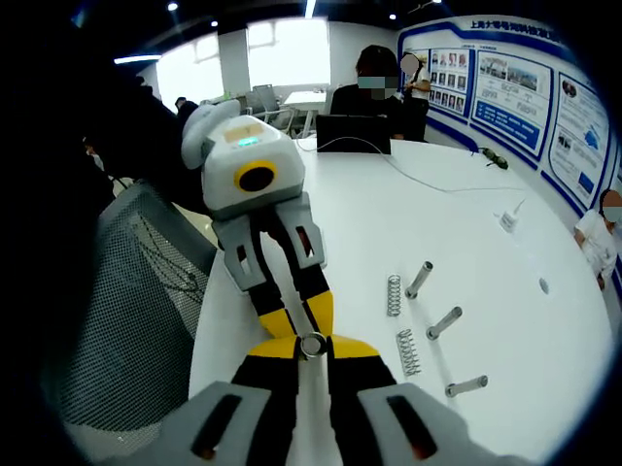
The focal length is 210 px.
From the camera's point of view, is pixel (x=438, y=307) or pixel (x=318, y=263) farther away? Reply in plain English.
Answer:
The more distant is pixel (x=438, y=307).
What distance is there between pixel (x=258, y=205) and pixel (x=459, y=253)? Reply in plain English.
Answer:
About 309 millimeters apart.
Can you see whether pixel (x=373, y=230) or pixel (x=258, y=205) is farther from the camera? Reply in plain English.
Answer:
Pixel (x=373, y=230), it's more distant.
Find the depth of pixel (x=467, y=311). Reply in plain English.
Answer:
Estimated at 203 millimeters.
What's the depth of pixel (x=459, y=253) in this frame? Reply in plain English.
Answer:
Its depth is about 274 millimeters.
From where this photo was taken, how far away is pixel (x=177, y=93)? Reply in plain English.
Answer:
I'd estimate 2781 millimeters.
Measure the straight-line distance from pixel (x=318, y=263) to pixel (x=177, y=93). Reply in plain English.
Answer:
That's roughly 5051 millimeters.
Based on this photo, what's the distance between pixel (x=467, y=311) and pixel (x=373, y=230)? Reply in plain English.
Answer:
192 millimeters
